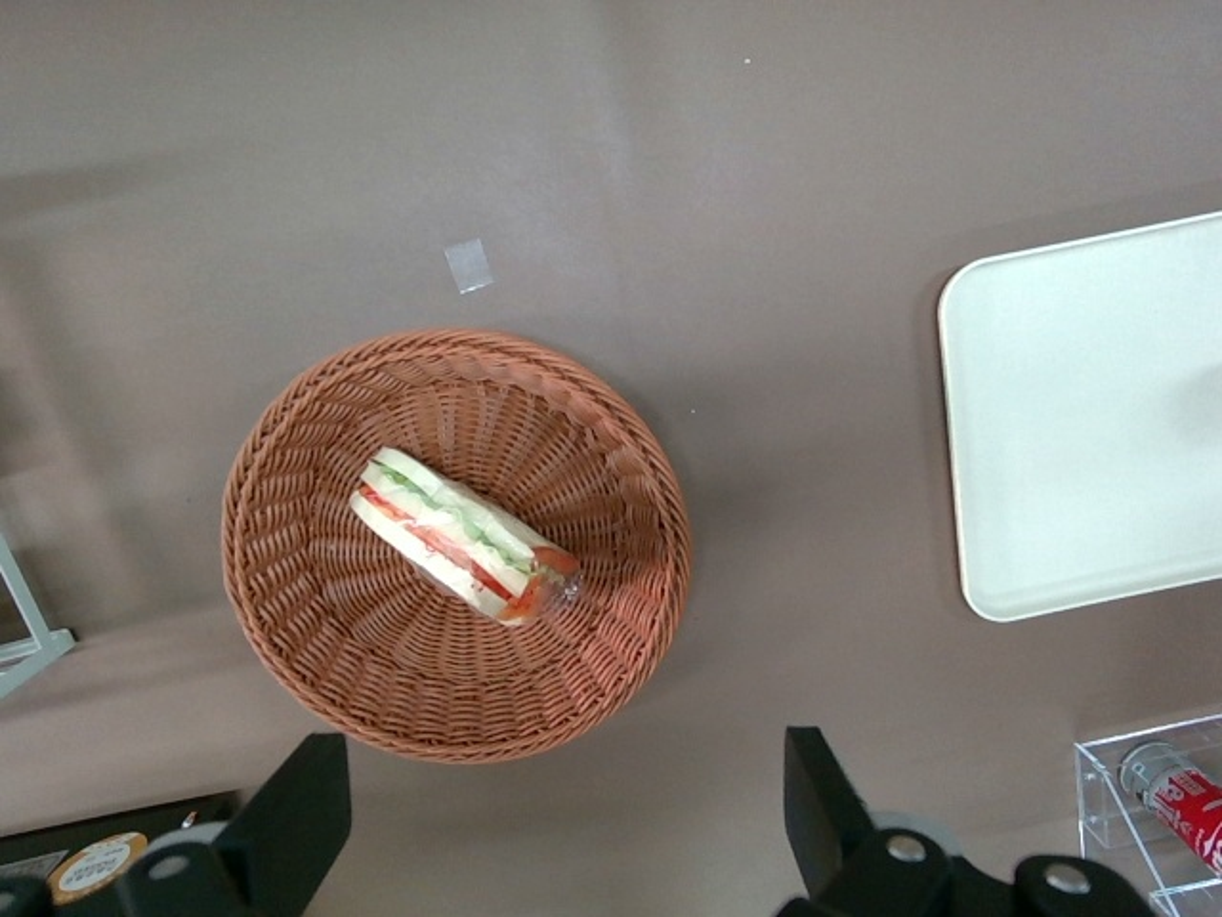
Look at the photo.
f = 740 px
I'd like to know the width of the reddish-brown wicker basket.
Just about 29.5 centimeters.

Between the cream tray @ (1091, 421) and the sandwich @ (464, 539), how far is it?
Estimated: 44.1 centimeters.

Depth-wise, the sandwich or the reddish-brown wicker basket: which comes first?
The sandwich is nearer the lens.

What's the distance to the cream tray from the camera position?
52.2 centimeters or so.

